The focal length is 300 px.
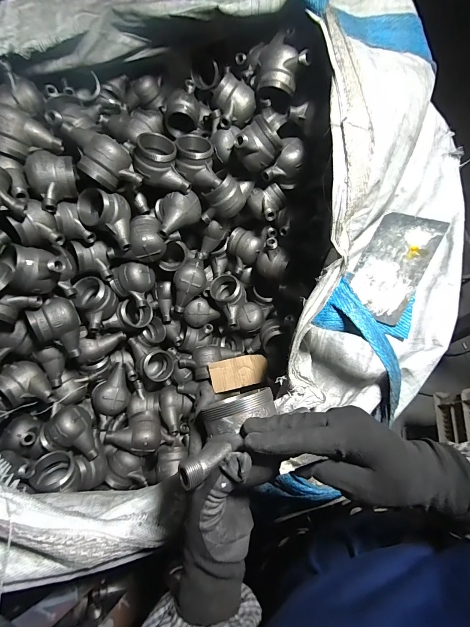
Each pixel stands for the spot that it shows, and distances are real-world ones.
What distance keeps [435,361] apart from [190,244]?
0.612 m

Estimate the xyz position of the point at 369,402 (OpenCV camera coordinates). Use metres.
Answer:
(0.214, 0.141, 0.476)

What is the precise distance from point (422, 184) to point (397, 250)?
0.526 ft

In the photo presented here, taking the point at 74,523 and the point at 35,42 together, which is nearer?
the point at 74,523

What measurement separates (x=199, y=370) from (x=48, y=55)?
0.799m

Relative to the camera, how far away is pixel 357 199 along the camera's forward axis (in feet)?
1.649

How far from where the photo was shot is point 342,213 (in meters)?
0.494

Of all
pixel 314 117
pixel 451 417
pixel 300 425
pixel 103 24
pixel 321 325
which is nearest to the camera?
pixel 300 425

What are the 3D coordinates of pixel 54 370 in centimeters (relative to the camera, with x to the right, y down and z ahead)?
(-40.2, 12.7, 66.6)

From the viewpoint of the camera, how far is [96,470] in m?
0.666

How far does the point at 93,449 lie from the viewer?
0.669 m

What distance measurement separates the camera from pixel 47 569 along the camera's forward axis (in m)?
0.373

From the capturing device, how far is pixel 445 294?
1.755ft

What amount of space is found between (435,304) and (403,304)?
50mm

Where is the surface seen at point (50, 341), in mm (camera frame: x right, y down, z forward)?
(-376, 56, 610)

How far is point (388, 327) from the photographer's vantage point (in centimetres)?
54.5

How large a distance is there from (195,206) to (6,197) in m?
0.343

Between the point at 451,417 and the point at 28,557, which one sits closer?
the point at 28,557

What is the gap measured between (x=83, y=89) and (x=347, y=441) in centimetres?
103.2

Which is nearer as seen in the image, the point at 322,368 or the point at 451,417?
the point at 322,368

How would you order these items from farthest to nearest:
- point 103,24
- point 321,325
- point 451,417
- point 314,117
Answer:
point 451,417 > point 103,24 > point 314,117 > point 321,325

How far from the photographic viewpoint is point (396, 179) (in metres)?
0.570

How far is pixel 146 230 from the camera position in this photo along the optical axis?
637 millimetres
